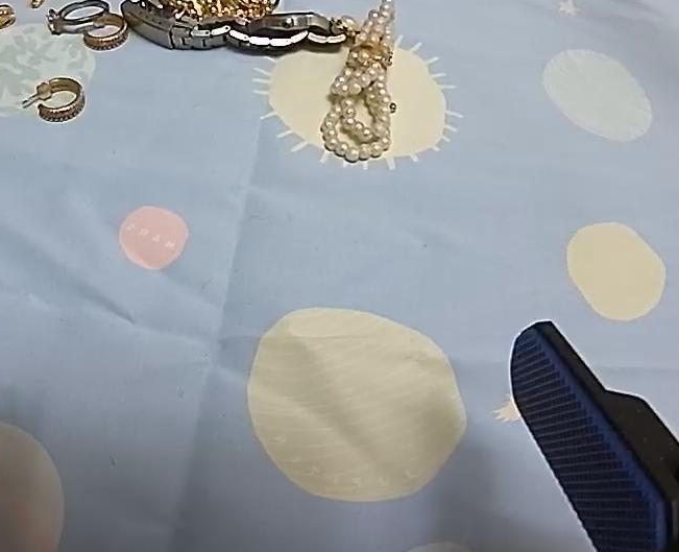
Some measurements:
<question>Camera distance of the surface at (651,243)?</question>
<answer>192 mm</answer>
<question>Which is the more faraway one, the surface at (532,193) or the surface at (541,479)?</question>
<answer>the surface at (532,193)</answer>
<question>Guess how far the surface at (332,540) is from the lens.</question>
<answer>140 mm</answer>
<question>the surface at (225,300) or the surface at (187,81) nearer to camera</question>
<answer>the surface at (225,300)</answer>
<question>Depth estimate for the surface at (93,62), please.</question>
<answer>205 mm</answer>
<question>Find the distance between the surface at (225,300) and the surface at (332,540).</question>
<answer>68 mm</answer>
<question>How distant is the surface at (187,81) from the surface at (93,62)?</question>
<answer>37 mm</answer>
